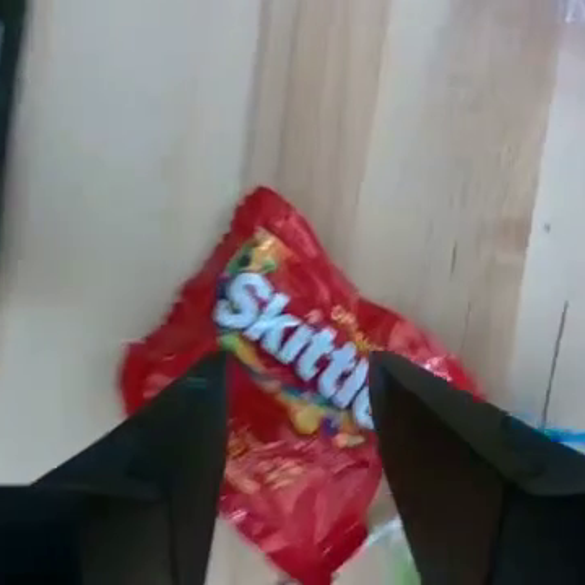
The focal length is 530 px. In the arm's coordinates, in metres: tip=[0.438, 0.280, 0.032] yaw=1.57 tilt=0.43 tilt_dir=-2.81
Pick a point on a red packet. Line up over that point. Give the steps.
Red packet: at (270, 306)
Spot straight below the gripper: (317, 370)
Error right in the image ~ -0.010 m
Error up in the image ~ 0.015 m
Image right, in the arm's axes = (cos(yaw), sin(yaw)) = (cos(1.57), sin(1.57)) = (0.001, 1.000)
Image up, in the arm's axes = (-sin(yaw), cos(yaw)) = (-1.000, 0.001)
Move = error right * image right + error up * image up = -0.010 * (0.001, 1.000) + 0.015 * (-1.000, 0.001) = (-0.015, -0.010) m
New position = tip + move = (0.438, 0.280) + (-0.015, -0.010) = (0.423, 0.270) m
Distance to move = sqrt((-0.015)**2 + (-0.010)**2) = 0.018 m
Lined up before moving (within 0.02 m)? 0.018 < 0.02, so yes
